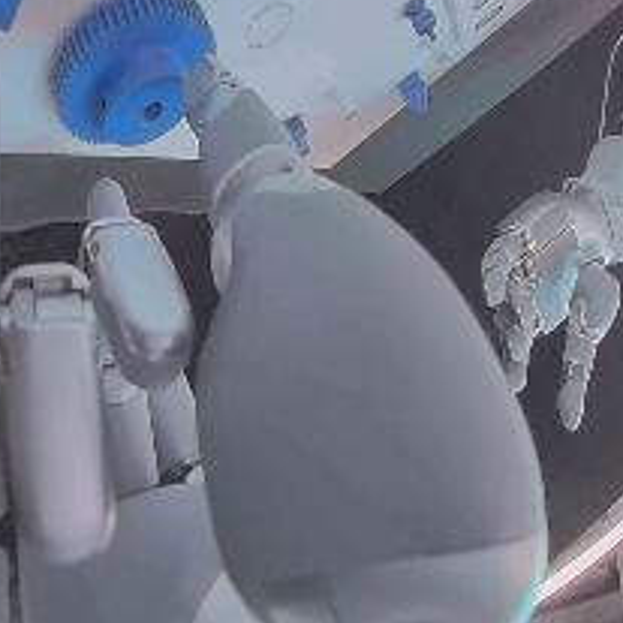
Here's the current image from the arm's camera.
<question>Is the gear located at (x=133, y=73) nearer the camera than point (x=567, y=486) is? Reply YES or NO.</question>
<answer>YES</answer>
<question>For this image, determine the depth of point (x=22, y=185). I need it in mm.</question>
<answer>150</answer>
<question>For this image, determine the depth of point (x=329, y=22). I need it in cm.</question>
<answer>17.7</answer>
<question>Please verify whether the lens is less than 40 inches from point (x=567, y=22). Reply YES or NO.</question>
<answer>YES</answer>
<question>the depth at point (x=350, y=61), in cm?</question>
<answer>22.6</answer>
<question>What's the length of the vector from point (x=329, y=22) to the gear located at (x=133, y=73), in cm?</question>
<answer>11.0</answer>
